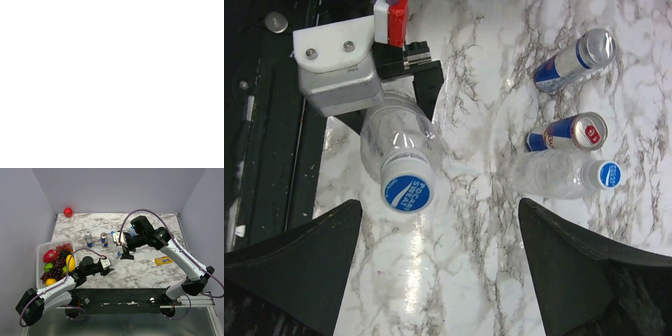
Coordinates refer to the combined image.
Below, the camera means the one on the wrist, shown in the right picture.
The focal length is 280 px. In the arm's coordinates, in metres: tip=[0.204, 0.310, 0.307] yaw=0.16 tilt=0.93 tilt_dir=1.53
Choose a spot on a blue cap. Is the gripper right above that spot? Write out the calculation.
Blue cap: pixel (407, 192)
Spot straight below the gripper: (436, 204)
Offset right in the picture ~ -0.016 m
Offset up in the picture ~ 0.007 m
Picture right, in the arm's axes = (cos(yaw), sin(yaw)) = (cos(0.16), sin(0.16)) = (0.987, 0.159)
Picture up, in the arm's axes = (-sin(yaw), cos(yaw)) = (-0.159, 0.987)
Move = offset right * picture right + offset up * picture up = -0.016 * (0.987, 0.159) + 0.007 * (-0.159, 0.987) = (-0.017, 0.004) m
Goal = tip + move = (0.204, 0.310) + (-0.017, 0.004) = (0.187, 0.314) m
Length of the move = sqrt((-0.017)**2 + 0.004**2) = 0.017 m
Lined up (within 0.02 m)? 0.017 < 0.02, so yes
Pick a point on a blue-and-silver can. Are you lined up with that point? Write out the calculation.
Blue-and-silver can: pixel (572, 63)
Spot straight below the gripper: (436, 204)
Offset right in the picture ~ 0.234 m
Offset up in the picture ~ 0.175 m
Picture right, in the arm's axes = (cos(yaw), sin(yaw)) = (cos(0.16), sin(0.16)) = (0.987, 0.159)
Picture up, in the arm's axes = (-sin(yaw), cos(yaw)) = (-0.159, 0.987)
Move = offset right * picture right + offset up * picture up = 0.234 * (0.987, 0.159) + 0.175 * (-0.159, 0.987) = (0.203, 0.210) m
Goal = tip + move = (0.204, 0.310) + (0.203, 0.210) = (0.407, 0.520) m
Length of the move = sqrt(0.203**2 + 0.210**2) = 0.292 m
Lined up (within 0.02 m)? 0.292 >= 0.02, so no
